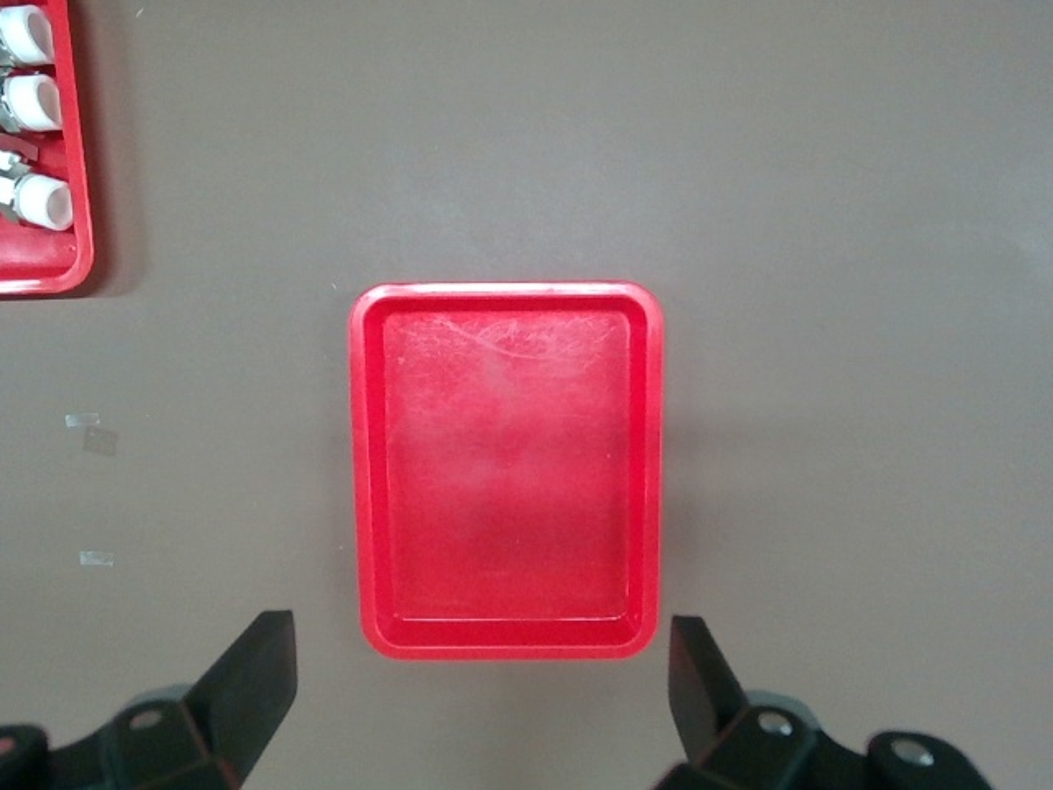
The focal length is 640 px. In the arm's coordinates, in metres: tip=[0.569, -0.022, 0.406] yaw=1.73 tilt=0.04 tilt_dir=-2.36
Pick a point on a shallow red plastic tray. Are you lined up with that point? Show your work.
Shallow red plastic tray: at (371, 479)
Spot straight below the gripper: (524, 424)
Error right in the image ≈ -0.134 m
Error up in the image ≈ -0.043 m
Image right, in the arm's axes = (cos(yaw), sin(yaw)) = (cos(1.73), sin(1.73)) = (-0.159, 0.987)
Image up, in the arm's axes = (-sin(yaw), cos(yaw)) = (-0.987, -0.159)
Move = error right * image right + error up * image up = -0.134 * (-0.159, 0.987) + (-0.043) * (-0.987, -0.159) = (0.064, -0.125) m
Target = tip + move = (0.569, -0.022) + (0.064, -0.125) = (0.633, -0.147) m
Distance to move = sqrt(0.064^2 + (-0.125)^2) = 0.140 m
Lined up (within 0.02 m)? 0.140 >= 0.02, so no
